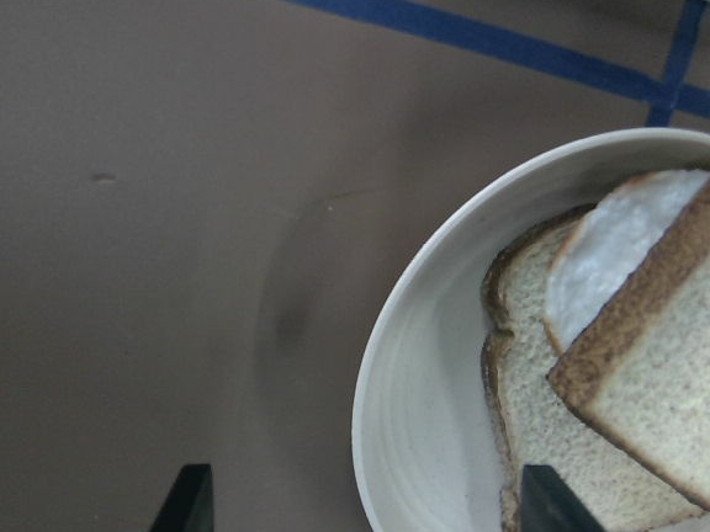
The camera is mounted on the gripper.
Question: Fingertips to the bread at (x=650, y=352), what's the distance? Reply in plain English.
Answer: Measured from the fingertips, the bread at (x=650, y=352) is 3.8 inches away.

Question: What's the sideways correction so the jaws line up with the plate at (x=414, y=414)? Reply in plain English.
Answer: Relative to the jaws, the side-to-side position of the plate at (x=414, y=414) is 0.9 inches to the right.

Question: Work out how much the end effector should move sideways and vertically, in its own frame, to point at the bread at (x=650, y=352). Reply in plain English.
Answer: In gripper coordinates, pointing the fingers straight at the bread at (x=650, y=352) calls for a shift of 3.5 inches to the right and 1.3 inches up.

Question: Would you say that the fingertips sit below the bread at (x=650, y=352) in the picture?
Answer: Yes.

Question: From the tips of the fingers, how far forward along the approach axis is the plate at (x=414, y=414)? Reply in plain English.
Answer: The approach depth from the fingertips to the plate at (x=414, y=414) is about 2.2 inches.

